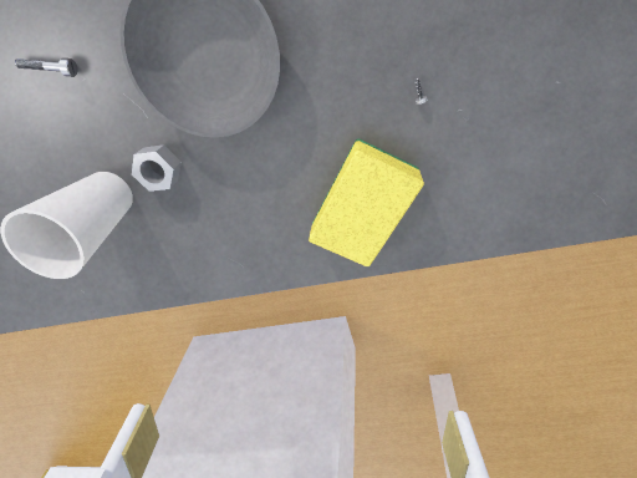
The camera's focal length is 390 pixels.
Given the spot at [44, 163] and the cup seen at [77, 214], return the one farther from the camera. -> the spot at [44, 163]
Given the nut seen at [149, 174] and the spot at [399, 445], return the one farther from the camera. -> the spot at [399, 445]
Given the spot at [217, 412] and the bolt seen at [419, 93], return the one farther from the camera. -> the spot at [217, 412]
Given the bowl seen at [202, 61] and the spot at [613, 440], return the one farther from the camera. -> the spot at [613, 440]
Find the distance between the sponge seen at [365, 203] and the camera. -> 35.8cm
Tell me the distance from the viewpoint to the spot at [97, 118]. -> 37.7cm
